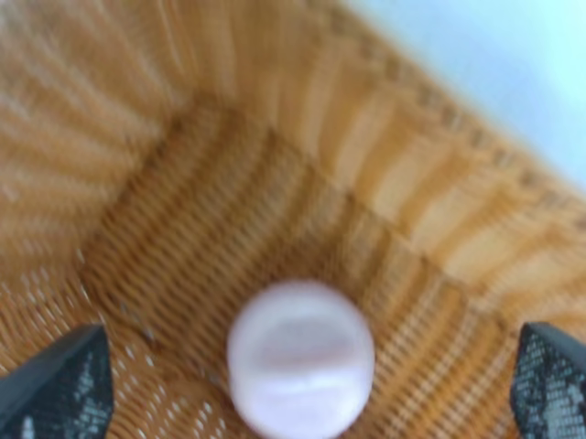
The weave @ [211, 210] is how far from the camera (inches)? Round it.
I'd say 11 inches.
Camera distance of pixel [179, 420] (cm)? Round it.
It's roughly 25 centimetres from the lens.
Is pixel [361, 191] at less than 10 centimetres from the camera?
no
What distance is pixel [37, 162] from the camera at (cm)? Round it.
Looks like 22 centimetres.
